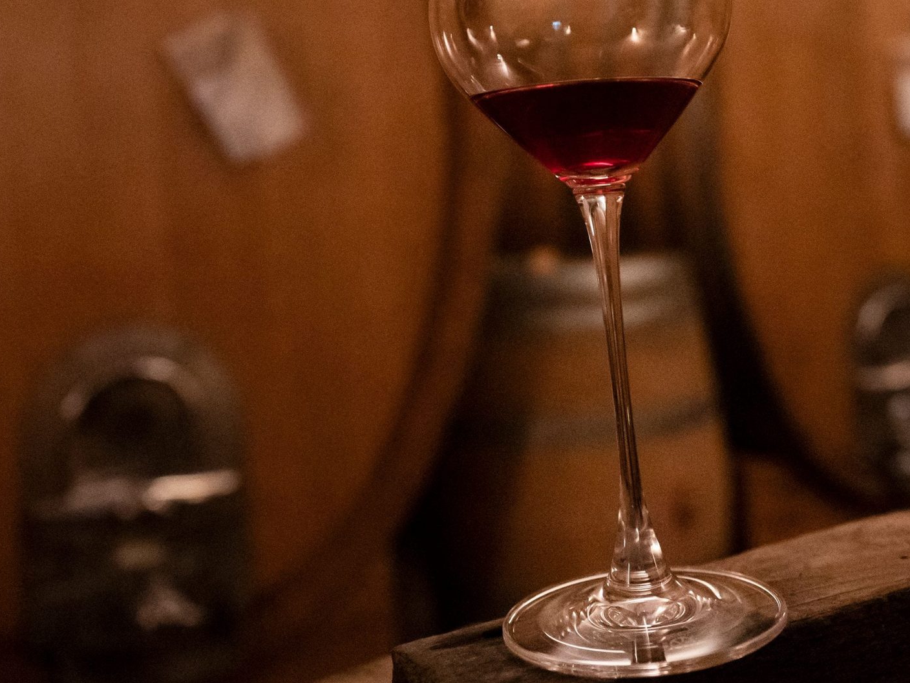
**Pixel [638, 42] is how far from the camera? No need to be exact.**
37 centimeters.

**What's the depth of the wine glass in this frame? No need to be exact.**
37 centimeters.

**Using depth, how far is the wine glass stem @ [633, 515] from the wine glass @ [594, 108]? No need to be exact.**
11 centimeters.

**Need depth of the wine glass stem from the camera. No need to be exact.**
36 centimeters.

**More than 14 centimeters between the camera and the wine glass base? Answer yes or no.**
Yes.

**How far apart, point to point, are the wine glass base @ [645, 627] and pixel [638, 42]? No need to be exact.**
15 centimeters.

